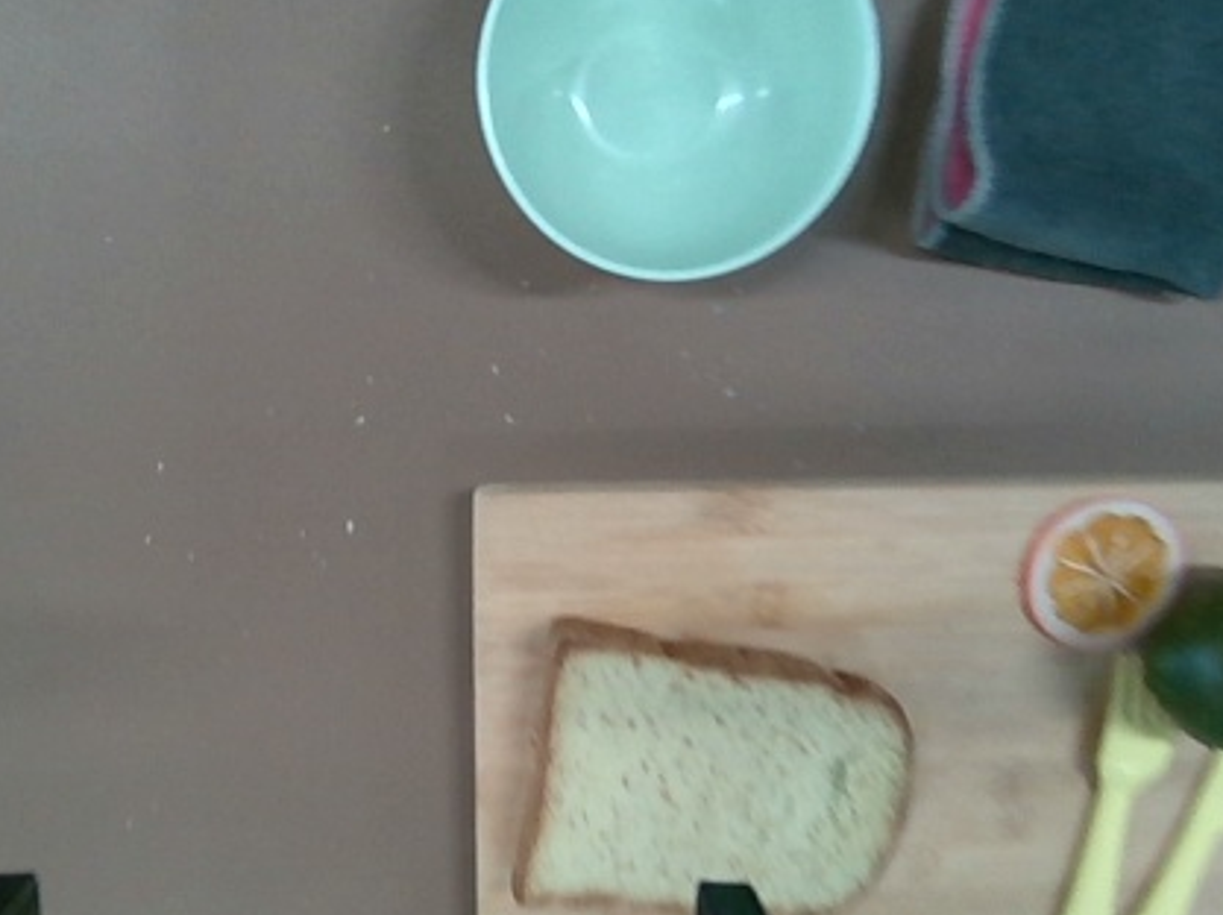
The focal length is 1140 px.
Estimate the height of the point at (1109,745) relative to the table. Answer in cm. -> The point at (1109,745) is 2.1 centimetres above the table.
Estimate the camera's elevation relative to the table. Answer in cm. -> The lens's height over the table is 41.3 centimetres.
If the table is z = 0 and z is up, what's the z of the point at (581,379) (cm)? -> Measured up from the table, the point at (581,379) is at 0.0 centimetres.
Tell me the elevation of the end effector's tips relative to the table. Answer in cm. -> The tool tip's height over the table is 27.0 centimetres.
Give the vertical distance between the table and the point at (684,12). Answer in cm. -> The point at (684,12) is 1.8 centimetres above the table.
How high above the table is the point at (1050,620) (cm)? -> The point at (1050,620) is 1.7 centimetres above the table.
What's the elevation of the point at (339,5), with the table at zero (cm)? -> Relative to the table, the height of the point at (339,5) is 0.0 centimetres.
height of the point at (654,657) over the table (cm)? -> Relative to the table, the height of the point at (654,657) is 2.9 centimetres.
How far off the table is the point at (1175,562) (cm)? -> The point at (1175,562) is 1.8 centimetres above the table.
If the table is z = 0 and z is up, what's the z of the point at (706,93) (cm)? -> Relative to the table, the height of the point at (706,93) is 1.5 centimetres.
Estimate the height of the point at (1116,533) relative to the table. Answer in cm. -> Measured up from the table, the point at (1116,533) is at 1.7 centimetres.
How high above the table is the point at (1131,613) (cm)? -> Measured up from the table, the point at (1131,613) is at 1.9 centimetres.
